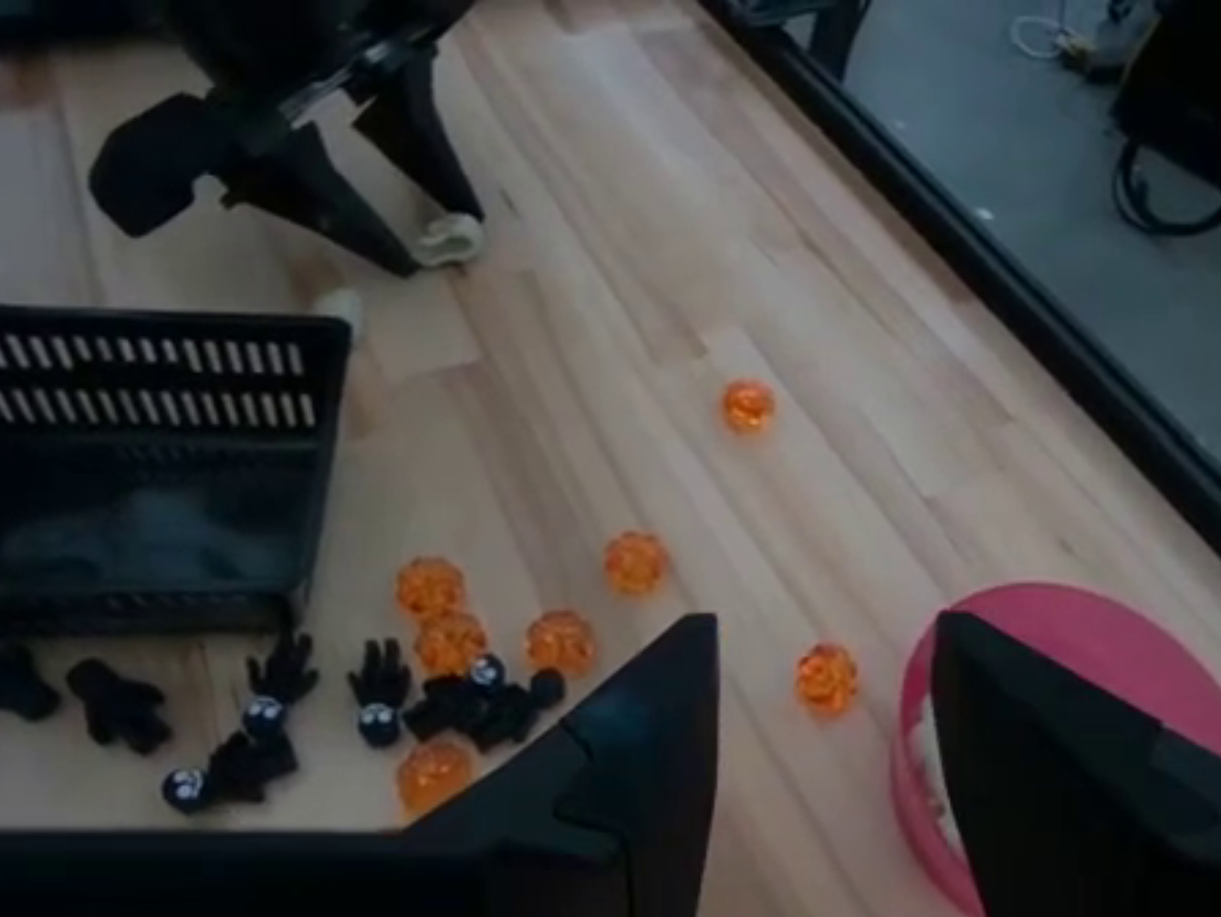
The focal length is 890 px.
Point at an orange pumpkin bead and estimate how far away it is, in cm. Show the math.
Location: (828, 669)
Edges: (805, 656), (852, 702)
Span in the image = sqrt((852 - 805)^2 + (702 - 656)^2) = 66 px
Real span: about 2.3 cm
Depth = focal length * real span / span in the image = 890 * 2.3 / 66 = 31.0 cm
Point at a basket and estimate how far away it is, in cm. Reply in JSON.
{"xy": [91, 447], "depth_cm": 32.8}
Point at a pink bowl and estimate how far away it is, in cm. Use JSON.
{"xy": [1066, 620], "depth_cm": 30.6}
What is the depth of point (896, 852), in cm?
28.8
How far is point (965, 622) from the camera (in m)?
0.102
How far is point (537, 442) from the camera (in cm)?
36.5
